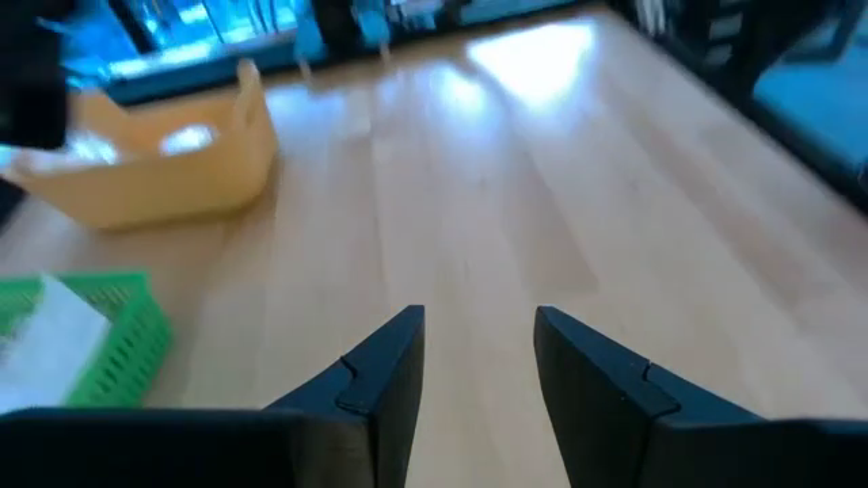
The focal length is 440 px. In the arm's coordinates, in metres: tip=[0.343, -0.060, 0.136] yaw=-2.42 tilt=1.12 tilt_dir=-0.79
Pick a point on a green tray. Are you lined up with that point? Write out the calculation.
Green tray: pixel (115, 378)
Going straight down, the gripper lands: below the image
Offset right in the image ≈ -0.221 m
Offset up in the image ≈ 0.062 m
Image right, in the arm's axes = (cos(yaw), sin(yaw)) = (cos(-2.42), sin(-2.42)) = (-0.751, -0.661)
Image up, in the arm's axes = (-sin(yaw), cos(yaw)) = (0.661, -0.751)
Move = offset right × image right + offset up × image up = -0.221 × (-0.751, -0.661) + 0.062 × (0.661, -0.751) = (0.207, 0.100) m
Goal = tip + move = (0.343, -0.060) + (0.207, 0.100) = (0.550, 0.040) m
Distance to move = √(0.207² + 0.100²) = 0.230 m
Lined up (within 0.02 m)? 0.230 ≥ 0.02, so no
